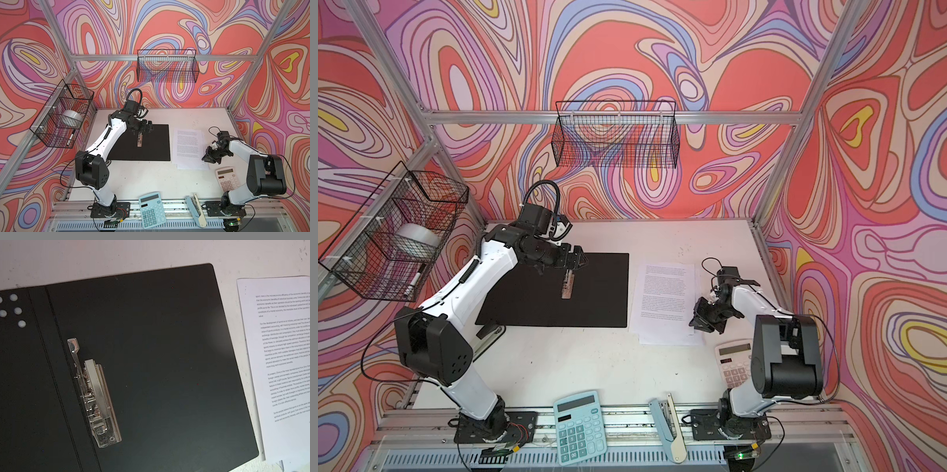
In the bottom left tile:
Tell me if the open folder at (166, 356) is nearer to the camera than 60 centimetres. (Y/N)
Y
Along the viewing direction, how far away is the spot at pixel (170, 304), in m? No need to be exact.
Around 0.30 metres
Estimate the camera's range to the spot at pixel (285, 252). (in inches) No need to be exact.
Around 14 inches
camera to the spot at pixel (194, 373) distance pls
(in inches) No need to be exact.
Around 11 inches
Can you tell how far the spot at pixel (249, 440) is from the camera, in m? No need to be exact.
Around 0.29 metres
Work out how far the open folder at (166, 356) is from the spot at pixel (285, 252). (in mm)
Around 293 millimetres
